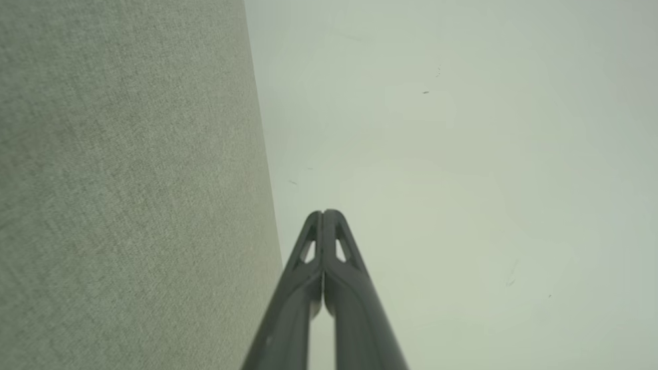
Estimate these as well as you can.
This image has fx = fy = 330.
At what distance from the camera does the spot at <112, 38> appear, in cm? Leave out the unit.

18.5

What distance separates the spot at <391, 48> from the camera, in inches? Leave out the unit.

22.1

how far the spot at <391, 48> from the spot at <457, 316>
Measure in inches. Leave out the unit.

23.6

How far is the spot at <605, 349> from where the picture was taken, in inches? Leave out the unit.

31.3

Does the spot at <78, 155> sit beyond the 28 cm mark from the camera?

no

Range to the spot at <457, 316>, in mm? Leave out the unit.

739

